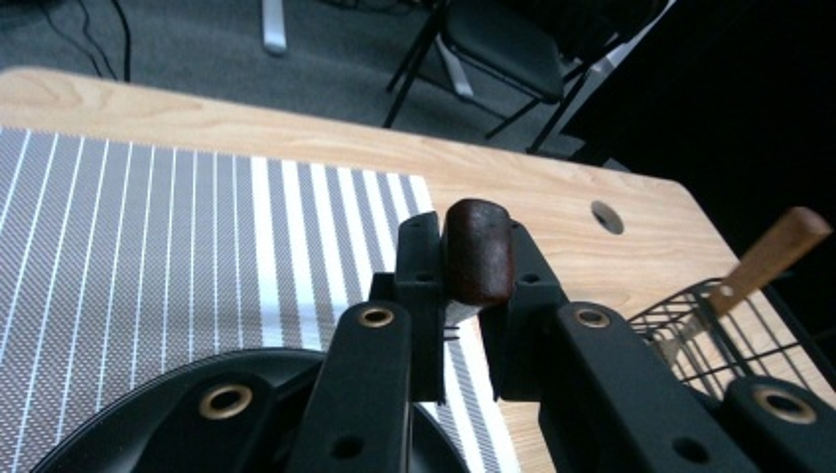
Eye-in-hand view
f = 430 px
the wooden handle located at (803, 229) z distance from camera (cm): 19
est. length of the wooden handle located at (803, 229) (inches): 3
